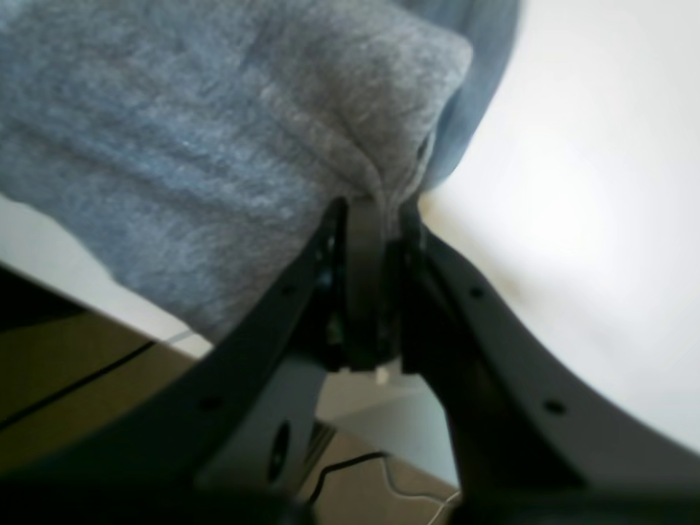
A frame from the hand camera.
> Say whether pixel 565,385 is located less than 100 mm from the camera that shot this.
Yes
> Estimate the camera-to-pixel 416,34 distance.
Close to 107 mm.
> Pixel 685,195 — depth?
133 mm from the camera.
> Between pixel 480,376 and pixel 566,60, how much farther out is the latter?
Close to 67 mm.
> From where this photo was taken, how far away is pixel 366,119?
114 mm from the camera.
